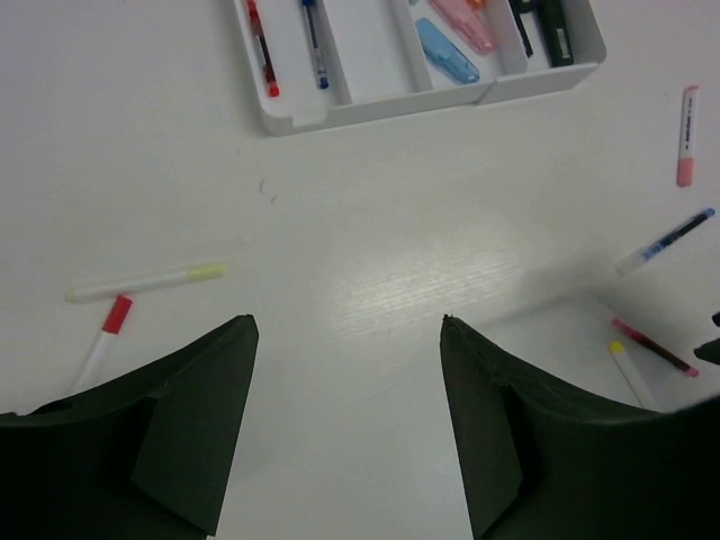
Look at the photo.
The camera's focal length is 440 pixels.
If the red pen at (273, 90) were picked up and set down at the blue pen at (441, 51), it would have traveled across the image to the right.
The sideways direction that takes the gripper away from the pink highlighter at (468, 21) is left.
